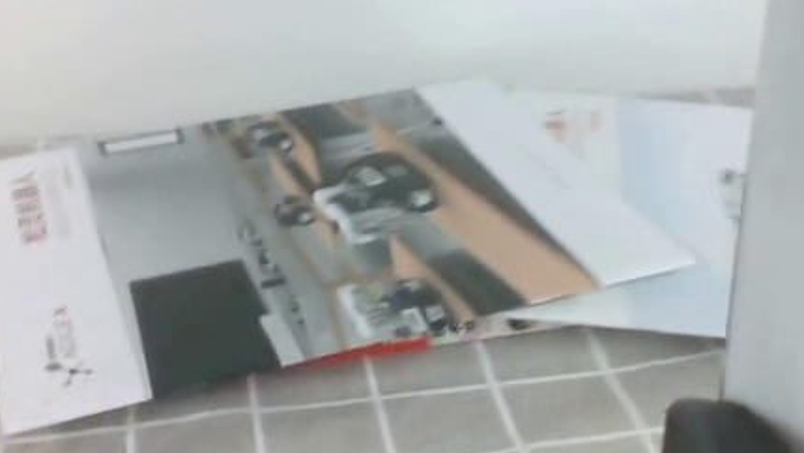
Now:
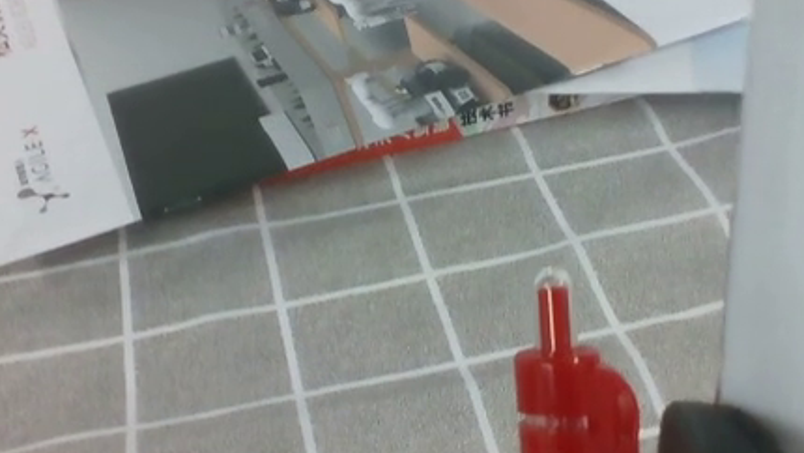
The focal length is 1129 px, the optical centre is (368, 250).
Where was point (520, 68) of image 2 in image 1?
[485, 293]
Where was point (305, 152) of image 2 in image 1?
[297, 351]
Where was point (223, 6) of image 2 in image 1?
[235, 212]
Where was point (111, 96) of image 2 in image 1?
[132, 285]
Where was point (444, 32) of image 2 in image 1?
[422, 254]
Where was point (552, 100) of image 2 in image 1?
[510, 322]
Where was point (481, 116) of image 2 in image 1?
[449, 331]
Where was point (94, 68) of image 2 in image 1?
[119, 258]
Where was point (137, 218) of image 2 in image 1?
[149, 397]
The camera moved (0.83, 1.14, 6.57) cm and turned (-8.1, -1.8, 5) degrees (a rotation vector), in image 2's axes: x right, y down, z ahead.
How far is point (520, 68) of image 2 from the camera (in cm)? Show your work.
Match in image 1: (485, 293)
Lens distortion: small
With the camera's turn undone = (485, 293) rotated by (8.1, 1.8, -5) degrees = (518, 121)
Disparity in y = 121 - 68 = 53 px
Pixels from centre = 121 - 250 = -129 px
Depth = (focal length * move down - pixels from centre * move ahead) / disparity = (1129 * 1.14 - (-129) * 6.57) / 53 = (1287.06 - (-847.53)) / 53 = 2134.59 / 53 = 40.3 cm
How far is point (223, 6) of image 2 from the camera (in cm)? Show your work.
Match in image 1: (235, 212)
Lens distortion: small
With the camera's turn undone = (235, 212) rotated by (8.1, 1.8, -5) degrees = (259, 61)
Disparity in y = 61 - 6 = 55 px
Pixels from centre = 61 - 250 = -189 px
Depth = (focal length * move down - pixels from centre * move ahead) / disparity = (1129 * 1.14 - (-189) * 6.57) / 55 = (1287.06 - (-1241.73)) / 55 = 2528.79 / 55 = 46.0 cm
